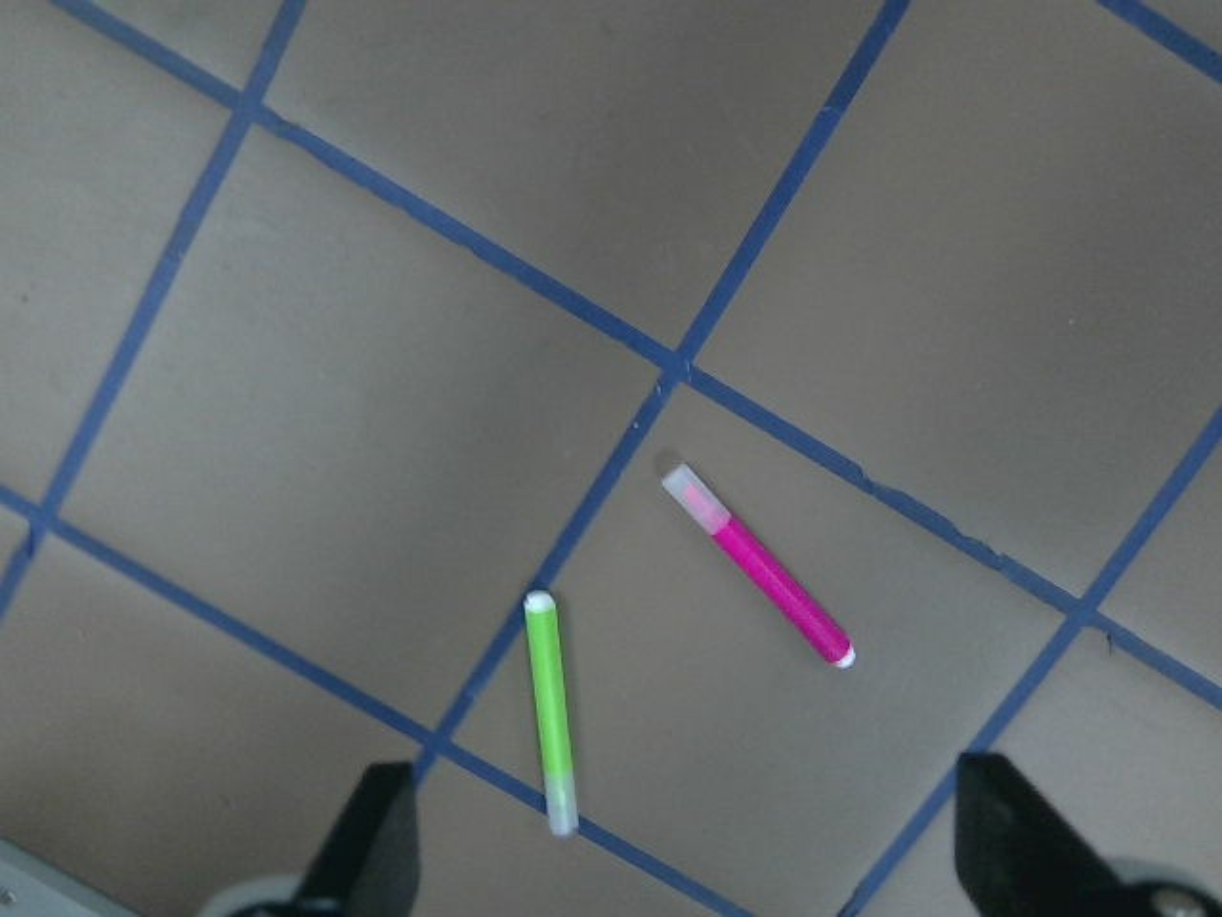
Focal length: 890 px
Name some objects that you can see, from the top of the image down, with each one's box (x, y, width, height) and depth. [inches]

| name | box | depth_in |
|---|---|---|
| pink marker | [663, 464, 192, 205] | 17.2 |
| green marker | [523, 590, 56, 247] | 17.5 |

